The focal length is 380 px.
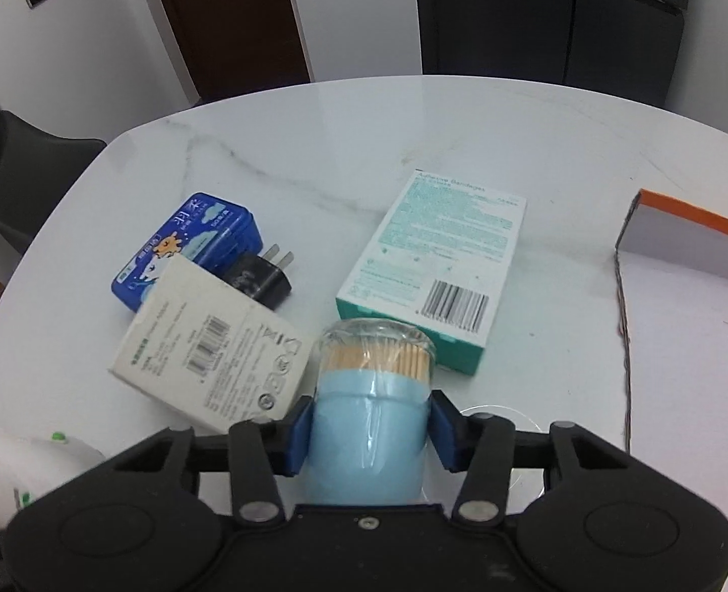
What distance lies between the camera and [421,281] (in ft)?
0.549

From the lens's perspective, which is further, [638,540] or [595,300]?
[595,300]

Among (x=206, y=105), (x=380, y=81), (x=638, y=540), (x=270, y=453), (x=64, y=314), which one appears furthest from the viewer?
(x=206, y=105)

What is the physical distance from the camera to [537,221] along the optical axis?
0.220 m

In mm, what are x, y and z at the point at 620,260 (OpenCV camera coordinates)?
(157, -24, 192)

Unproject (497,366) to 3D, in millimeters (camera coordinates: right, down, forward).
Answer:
(64, 33, 171)

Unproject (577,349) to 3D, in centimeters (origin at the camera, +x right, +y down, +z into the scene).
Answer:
(10.9, 2.6, 16.9)

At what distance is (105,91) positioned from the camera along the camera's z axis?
4.330 feet

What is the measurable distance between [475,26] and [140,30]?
5.870 ft

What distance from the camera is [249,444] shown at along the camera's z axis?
0.081 metres

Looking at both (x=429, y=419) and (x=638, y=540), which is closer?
(x=638, y=540)

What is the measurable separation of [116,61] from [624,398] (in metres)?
2.226

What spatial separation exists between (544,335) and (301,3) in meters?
1.107

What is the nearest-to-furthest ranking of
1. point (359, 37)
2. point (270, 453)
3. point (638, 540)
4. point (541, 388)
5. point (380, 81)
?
1. point (638, 540)
2. point (270, 453)
3. point (541, 388)
4. point (380, 81)
5. point (359, 37)

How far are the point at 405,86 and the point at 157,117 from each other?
2.046 metres

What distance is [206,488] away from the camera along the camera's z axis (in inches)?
5.70

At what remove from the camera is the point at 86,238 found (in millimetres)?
286

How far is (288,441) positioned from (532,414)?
0.379 feet

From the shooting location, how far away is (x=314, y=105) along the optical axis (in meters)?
0.344

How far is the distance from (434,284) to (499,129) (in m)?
0.199

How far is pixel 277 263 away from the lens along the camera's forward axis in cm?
20.9

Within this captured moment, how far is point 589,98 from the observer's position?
1.032 ft

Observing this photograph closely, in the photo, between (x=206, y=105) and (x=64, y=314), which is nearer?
(x=64, y=314)
